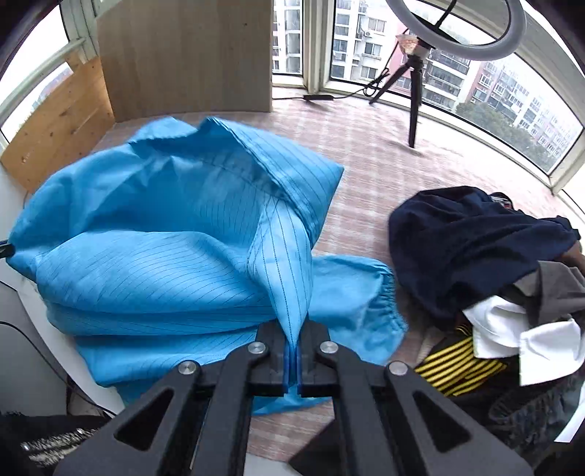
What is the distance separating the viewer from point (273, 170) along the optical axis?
11.5cm

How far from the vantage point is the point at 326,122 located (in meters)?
0.39

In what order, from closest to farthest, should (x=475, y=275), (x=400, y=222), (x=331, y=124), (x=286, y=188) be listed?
(x=286, y=188) → (x=475, y=275) → (x=400, y=222) → (x=331, y=124)

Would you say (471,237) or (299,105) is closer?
(471,237)

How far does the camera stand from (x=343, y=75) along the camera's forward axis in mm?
442

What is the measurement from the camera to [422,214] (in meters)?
0.24

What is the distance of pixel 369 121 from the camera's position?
1.273 ft

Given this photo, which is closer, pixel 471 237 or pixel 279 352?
pixel 279 352

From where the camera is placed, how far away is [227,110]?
0.43m

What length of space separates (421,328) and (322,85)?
1.753 ft

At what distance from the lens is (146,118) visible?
46.3 cm

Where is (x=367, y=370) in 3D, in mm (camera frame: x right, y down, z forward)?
(26, 43, 66)

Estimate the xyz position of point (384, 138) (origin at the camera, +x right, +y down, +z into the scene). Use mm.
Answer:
(170, -201, 363)

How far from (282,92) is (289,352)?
54.9cm

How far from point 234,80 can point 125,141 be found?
0.34 m

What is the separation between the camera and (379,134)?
36.8 centimetres

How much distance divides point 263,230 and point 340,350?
0.217 feet
